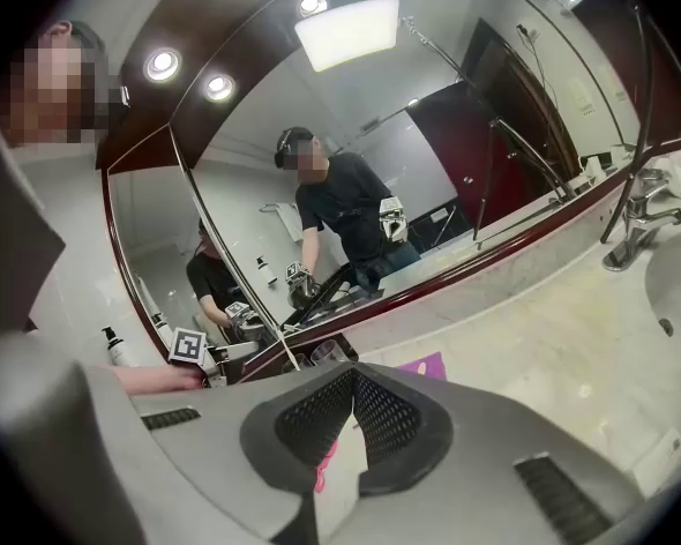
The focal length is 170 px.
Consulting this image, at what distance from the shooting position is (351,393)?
9.7cm

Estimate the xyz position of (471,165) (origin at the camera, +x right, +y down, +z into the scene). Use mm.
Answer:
(1144, -955, 1153)

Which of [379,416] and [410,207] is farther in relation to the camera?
[410,207]

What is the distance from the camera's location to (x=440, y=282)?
32.9 centimetres

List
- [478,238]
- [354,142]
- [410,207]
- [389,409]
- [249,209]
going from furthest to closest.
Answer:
[410,207] > [354,142] > [249,209] > [478,238] > [389,409]

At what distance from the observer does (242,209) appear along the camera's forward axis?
3.486 feet

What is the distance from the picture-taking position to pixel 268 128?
1.091 meters

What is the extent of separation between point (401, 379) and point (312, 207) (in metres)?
0.937

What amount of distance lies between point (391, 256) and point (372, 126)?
72.29 inches

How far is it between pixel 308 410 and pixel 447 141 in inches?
74.95

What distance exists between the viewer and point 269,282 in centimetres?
95.3

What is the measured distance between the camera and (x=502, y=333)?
0.241m

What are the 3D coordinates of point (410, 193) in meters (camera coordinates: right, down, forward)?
(0.930, -1.072, 2.113)

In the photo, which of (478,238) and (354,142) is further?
(354,142)

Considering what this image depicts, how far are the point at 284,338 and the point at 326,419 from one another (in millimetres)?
502

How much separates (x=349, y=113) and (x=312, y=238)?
145.3cm

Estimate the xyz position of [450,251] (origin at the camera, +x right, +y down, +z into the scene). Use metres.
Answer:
(0.539, -0.106, 0.755)

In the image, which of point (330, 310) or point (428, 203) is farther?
point (428, 203)

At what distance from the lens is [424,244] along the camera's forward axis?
2317mm

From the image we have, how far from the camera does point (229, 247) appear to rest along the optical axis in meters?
0.856

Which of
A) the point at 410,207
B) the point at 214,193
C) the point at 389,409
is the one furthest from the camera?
the point at 410,207

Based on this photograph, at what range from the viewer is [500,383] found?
0.565 feet

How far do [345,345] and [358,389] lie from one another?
15.43 inches
